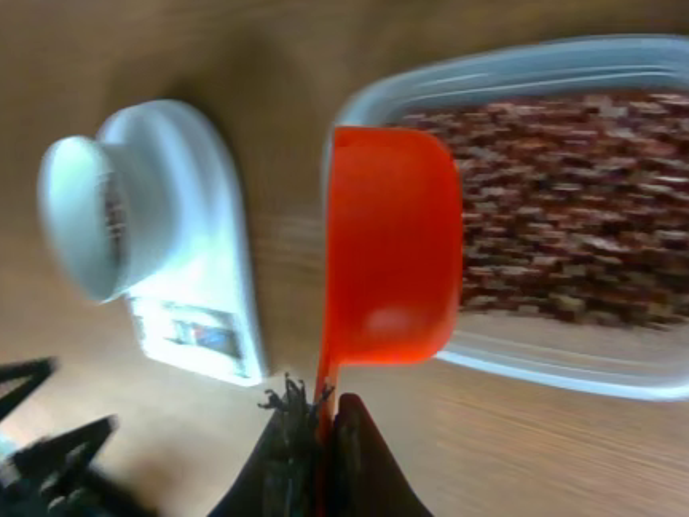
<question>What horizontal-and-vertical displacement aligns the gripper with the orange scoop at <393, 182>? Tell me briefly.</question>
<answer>Correction is 0.5 inches right and 1.5 inches up.</answer>
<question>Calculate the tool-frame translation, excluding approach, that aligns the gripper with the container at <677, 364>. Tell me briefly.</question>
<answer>Move the gripper 4.4 inches right and 1.5 inches down.</answer>
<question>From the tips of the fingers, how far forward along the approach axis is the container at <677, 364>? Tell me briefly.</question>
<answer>I'd say 2.5 inches.</answer>
